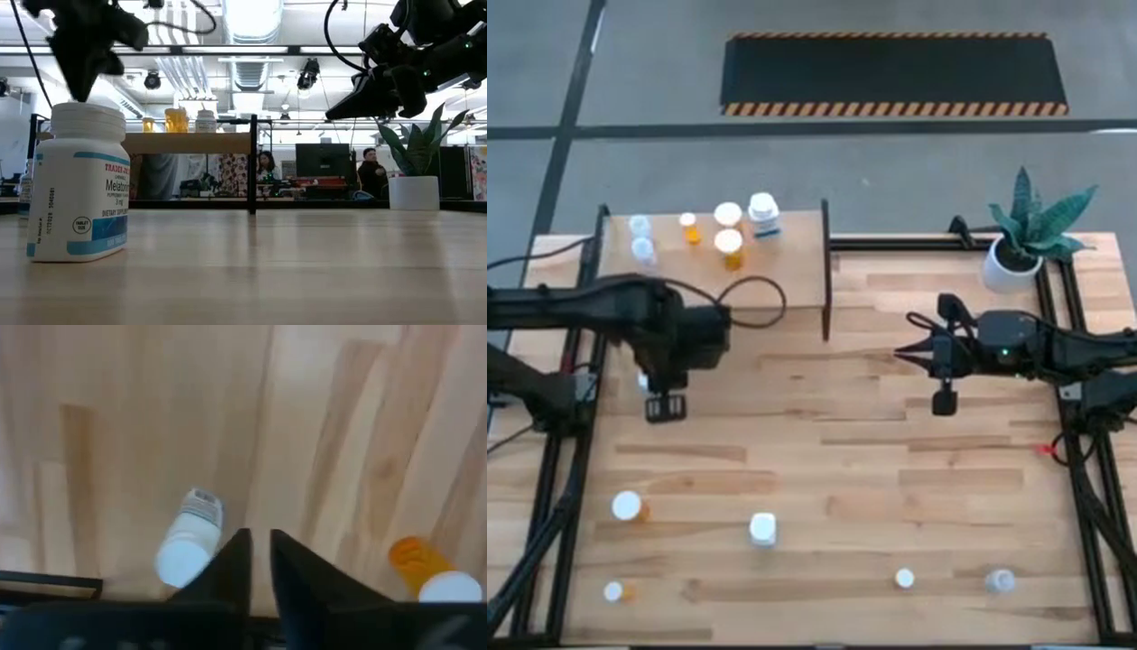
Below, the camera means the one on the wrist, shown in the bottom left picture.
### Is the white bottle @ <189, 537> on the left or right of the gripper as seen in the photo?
Left.

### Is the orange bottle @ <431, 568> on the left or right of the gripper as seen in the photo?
Right.

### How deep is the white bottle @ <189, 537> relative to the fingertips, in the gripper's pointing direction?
Around 80 mm.

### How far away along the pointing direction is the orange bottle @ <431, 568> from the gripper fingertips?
Around 109 mm.

